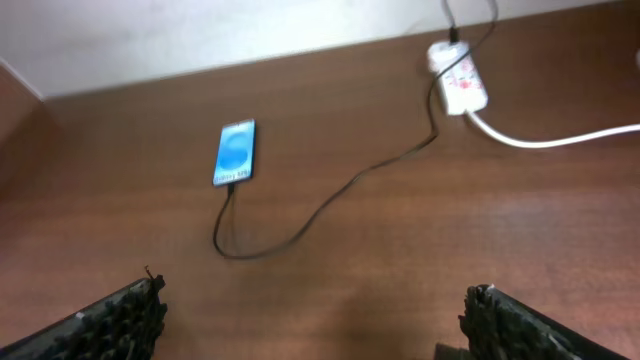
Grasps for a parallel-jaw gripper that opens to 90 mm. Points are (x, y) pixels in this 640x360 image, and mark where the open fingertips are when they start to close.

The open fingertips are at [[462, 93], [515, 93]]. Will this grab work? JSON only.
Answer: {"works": false, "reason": "finger_hits_object"}

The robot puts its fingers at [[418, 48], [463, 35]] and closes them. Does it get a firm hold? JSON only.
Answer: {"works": false, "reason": "off_balance"}

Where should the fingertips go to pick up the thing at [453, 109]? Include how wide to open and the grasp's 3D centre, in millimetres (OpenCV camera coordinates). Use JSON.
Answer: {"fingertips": [[435, 90], [480, 76]], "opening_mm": 87, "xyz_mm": [259, -176, 595]}

